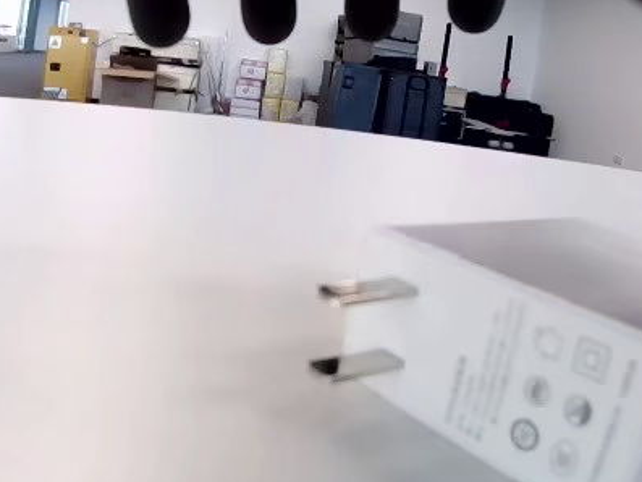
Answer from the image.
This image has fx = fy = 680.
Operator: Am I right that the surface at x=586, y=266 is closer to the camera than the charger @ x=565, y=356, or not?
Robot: no
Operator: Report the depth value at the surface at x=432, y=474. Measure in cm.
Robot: 10.0
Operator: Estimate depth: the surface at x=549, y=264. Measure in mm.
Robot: 113
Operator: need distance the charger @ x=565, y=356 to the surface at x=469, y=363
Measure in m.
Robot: 0.018
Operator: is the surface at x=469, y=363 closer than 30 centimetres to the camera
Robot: yes
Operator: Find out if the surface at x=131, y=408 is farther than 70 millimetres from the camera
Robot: yes
